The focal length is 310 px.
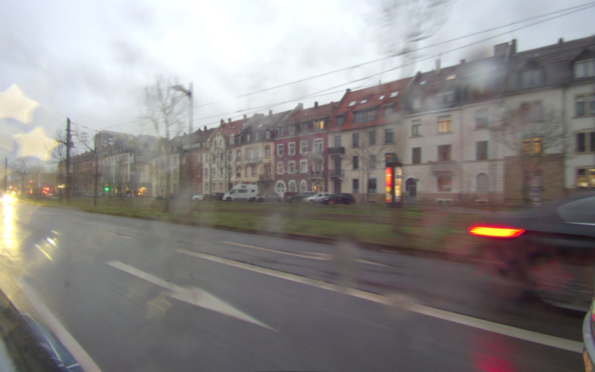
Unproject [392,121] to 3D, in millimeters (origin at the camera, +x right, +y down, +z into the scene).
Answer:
(13477, -8354, 41657)

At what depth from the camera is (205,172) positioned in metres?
72.4

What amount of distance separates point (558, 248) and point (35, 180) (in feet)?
184

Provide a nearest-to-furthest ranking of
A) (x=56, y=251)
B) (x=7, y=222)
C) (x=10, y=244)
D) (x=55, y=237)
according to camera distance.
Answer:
(x=56, y=251) → (x=10, y=244) → (x=55, y=237) → (x=7, y=222)

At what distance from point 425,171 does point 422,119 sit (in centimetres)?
646

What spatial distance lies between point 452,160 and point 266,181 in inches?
1277

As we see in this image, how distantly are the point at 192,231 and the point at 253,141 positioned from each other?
50.2 m

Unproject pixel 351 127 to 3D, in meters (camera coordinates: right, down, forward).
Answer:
(8.68, -8.28, 45.81)

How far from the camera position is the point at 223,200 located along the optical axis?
47735mm

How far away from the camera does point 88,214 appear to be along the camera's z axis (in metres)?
22.1

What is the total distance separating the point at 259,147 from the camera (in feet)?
195

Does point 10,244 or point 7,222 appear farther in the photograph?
point 7,222

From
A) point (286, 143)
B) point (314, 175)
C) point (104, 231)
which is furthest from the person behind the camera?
point (286, 143)

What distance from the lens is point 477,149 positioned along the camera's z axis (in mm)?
35148

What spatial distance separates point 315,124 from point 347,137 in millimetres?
7008

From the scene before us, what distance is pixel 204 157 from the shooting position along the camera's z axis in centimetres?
7267

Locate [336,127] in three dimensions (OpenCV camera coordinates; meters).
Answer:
(6.83, -8.76, 48.20)

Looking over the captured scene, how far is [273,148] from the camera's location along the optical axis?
5715cm

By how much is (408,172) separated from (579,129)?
16.8 m

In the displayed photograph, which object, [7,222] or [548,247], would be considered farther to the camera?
[7,222]

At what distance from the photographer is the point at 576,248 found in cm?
339

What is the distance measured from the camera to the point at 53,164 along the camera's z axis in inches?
1341

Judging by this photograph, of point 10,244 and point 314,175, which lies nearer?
point 10,244
